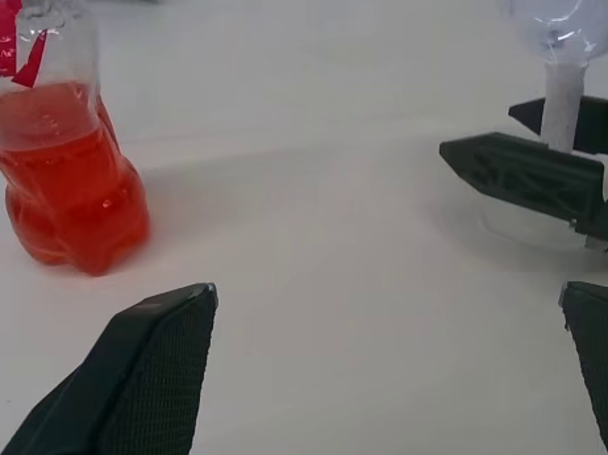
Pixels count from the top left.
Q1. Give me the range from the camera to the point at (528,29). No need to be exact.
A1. 20 cm

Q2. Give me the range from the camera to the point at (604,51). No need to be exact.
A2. 19 cm

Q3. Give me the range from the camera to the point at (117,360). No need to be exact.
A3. 7 cm

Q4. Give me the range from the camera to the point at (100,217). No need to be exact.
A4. 24 cm

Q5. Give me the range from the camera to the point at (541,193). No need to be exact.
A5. 21 cm

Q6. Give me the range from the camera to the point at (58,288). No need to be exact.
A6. 26 cm

